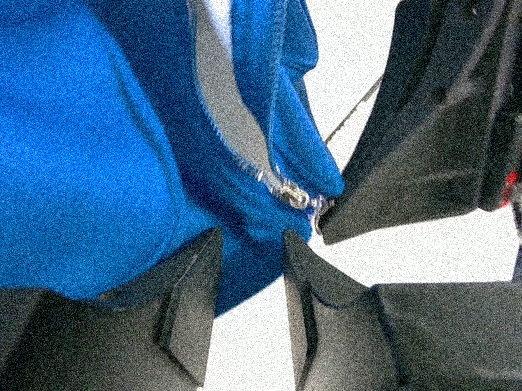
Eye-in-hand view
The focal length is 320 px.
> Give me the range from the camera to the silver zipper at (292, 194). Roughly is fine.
roughly 0.15 meters
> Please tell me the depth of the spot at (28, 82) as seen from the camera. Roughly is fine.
roughly 0.10 meters
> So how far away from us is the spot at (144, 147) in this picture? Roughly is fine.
roughly 0.11 meters
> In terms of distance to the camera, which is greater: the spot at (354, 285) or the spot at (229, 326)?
the spot at (229, 326)
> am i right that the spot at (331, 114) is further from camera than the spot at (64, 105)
yes
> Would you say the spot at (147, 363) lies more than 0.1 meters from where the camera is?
no
